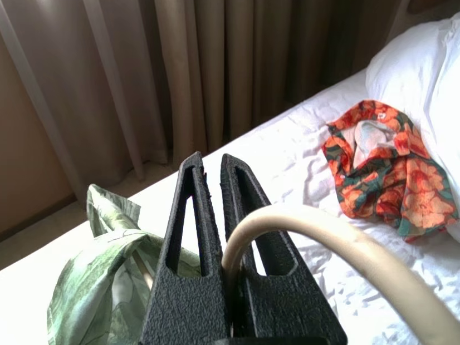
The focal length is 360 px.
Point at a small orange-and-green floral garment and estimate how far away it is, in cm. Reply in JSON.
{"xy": [386, 167], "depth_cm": 85.9}
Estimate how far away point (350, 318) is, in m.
0.735
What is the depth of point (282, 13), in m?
1.764
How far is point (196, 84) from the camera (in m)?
1.695
